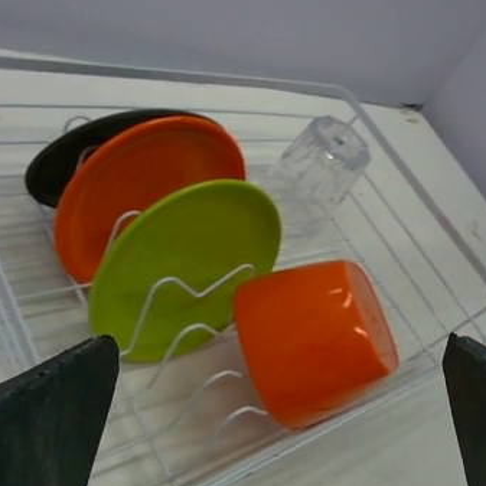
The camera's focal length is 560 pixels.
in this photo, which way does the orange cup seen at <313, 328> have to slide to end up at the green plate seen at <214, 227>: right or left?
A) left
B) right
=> A
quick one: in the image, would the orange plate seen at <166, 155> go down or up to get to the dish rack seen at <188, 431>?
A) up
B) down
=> B
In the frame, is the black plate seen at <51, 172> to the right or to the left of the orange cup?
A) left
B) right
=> A
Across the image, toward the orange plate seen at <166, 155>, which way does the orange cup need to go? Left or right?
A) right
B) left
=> B
